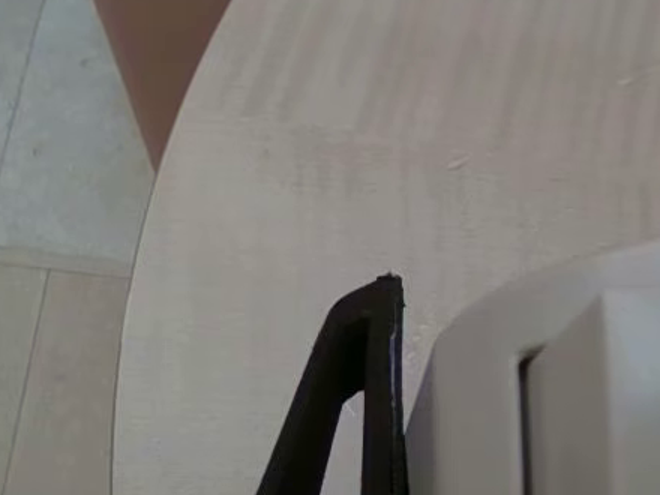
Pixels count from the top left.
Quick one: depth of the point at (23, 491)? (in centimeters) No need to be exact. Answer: 102 cm
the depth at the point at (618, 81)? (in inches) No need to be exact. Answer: 11 in
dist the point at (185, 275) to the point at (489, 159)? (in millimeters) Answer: 85 mm
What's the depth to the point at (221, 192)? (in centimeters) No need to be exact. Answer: 26 cm
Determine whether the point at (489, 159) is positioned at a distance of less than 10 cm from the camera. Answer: no
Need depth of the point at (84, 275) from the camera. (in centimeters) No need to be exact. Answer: 111 cm
